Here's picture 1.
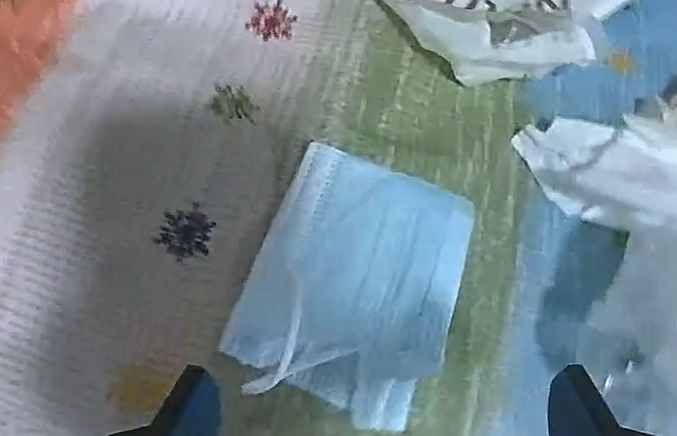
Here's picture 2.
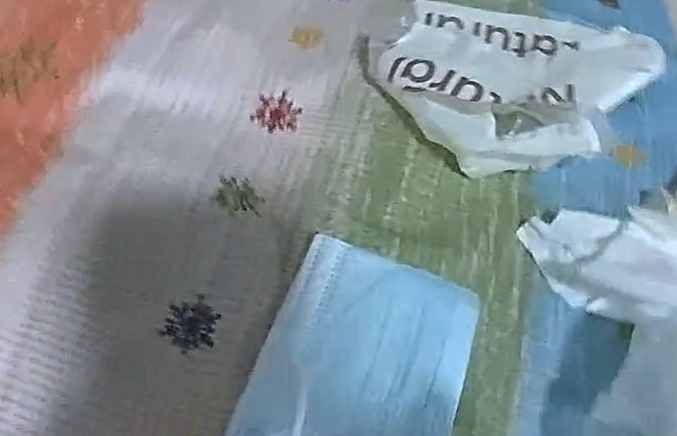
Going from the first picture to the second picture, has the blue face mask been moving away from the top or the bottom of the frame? the top
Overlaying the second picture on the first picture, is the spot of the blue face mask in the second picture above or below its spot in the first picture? below
